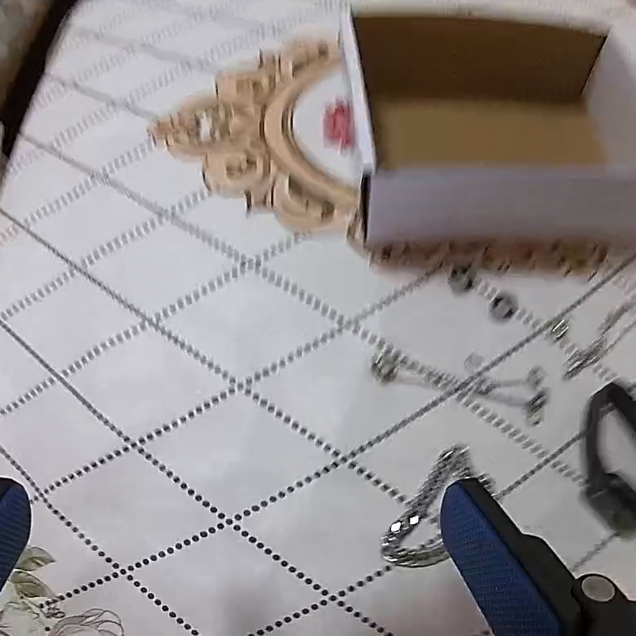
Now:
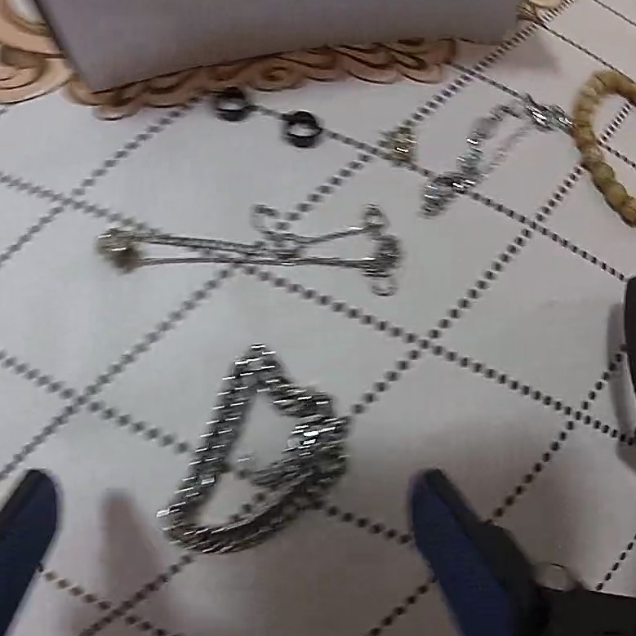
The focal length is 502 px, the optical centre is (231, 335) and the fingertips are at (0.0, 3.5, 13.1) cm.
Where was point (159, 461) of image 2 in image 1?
[387, 505]
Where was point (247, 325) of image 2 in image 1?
[453, 430]
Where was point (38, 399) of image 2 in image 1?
[314, 454]
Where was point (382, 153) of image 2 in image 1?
[549, 330]
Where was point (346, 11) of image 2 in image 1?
[545, 224]
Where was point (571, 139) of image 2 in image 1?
out of view
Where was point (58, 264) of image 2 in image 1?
[337, 367]
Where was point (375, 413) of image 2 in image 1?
[513, 496]
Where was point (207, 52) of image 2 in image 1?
[453, 237]
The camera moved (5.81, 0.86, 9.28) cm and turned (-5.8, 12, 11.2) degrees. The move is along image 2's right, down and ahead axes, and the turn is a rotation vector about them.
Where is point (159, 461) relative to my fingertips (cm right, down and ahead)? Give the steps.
In image 1: (387, 505)
Lens distortion: too large to triangulate
Depth ≈ 14.4 cm
Right of the camera = (x − centre x) × depth ÷ focal length = (159 − 231) × 14.4 ÷ 502 = -2.1 cm
Down from the camera = (y − centre y) × depth ÷ focal length = (461 − 335) × 14.4 ÷ 502 = 3.6 cm
From the fingertips = (right, down, depth) − fingertips = (-2.1, 3.6, 14.4) − (0.0, 3.5, 13.1) = (-2.1, 0.1, 1.3) cm
Is that point where the fingertips would close? maybe
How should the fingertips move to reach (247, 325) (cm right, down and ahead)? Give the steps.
In image 1: (453, 430)
Lens distortion: too large to triangulate
Depth ≈ 15.0 cm
Right of the camera = (x − centre x) × depth ÷ focal length = (247 − 231) × 15.0 ÷ 502 = 0.5 cm
Down from the camera = (y − centre y) × depth ÷ focal length = (325 − 335) × 15.0 ÷ 502 = -0.3 cm
From the fingertips = (right, down, depth) − fingertips = (0.5, -0.3, 15.0) − (0.0, 3.5, 13.1) = (0.5, -3.8, 1.9) cm
Is that point where the fingertips would close? no
